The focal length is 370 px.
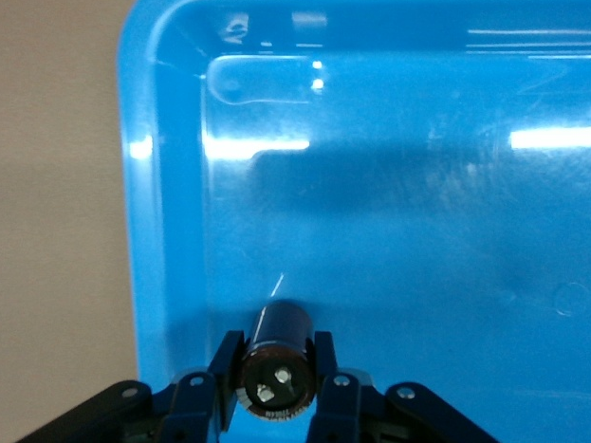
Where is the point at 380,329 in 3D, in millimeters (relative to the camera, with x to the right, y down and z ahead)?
(42, 53, 177)

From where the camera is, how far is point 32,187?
7.04 inches

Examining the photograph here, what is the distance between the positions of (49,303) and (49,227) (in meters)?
0.040

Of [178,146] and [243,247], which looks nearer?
[178,146]

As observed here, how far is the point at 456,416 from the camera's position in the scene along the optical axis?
9.8 centimetres

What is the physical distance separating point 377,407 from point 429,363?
80 millimetres

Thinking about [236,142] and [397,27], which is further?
[236,142]

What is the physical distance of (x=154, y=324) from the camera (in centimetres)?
15.6

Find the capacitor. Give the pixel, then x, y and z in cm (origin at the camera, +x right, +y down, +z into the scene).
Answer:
(276, 361), at (-0.7, 5.1, 13.2)

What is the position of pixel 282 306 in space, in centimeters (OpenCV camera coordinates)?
(-0.6, 4.0, 17.2)

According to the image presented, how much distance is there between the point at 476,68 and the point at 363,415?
0.474 ft

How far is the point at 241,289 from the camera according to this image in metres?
0.179

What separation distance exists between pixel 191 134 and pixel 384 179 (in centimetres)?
8.8

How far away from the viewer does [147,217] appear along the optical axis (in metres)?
0.147

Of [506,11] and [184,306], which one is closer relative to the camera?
[506,11]

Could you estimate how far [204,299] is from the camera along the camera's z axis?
0.585 feet

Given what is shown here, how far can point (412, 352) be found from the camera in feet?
0.583

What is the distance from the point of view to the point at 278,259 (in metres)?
0.176
